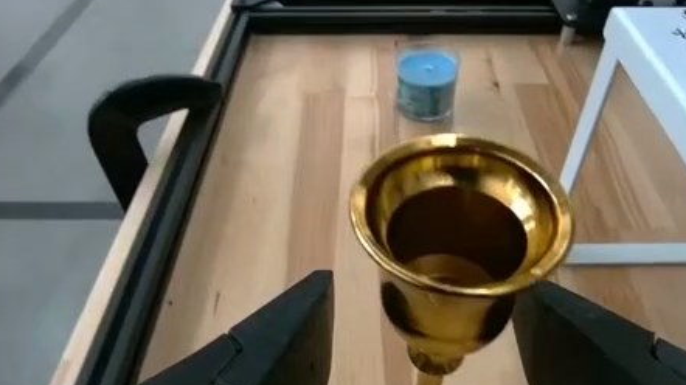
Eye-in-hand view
Is the gold candle stick holder seen at (461, 246) further away from the camera than the point at (27, 117)? (yes/no)
=> No
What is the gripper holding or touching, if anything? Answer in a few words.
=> A shiny gold metal cup-shaped object
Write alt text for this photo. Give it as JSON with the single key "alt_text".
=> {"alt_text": "A wrist camera view of dark gripper fingers and a shiny gold cup-shaped object above a wooden surface, with a blue candle in a glass behind."}
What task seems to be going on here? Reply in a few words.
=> Moving an object over a tabletop
how far away is the point at (672, 61) from the point at (491, 182)
I need it in mm. No need to be exact. Digits only.
=> 129
Find the distance between the point at (584, 31) and the camera. I need it in mm. No need to be exact. Digits only.
=> 474
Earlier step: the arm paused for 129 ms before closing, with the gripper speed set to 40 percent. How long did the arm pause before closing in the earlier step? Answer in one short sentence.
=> The arm paused for 129 ms before closing.
Compare the depth of the point at (491, 182) and the point at (160, 2). Which is farther?
=> point at (160, 2)
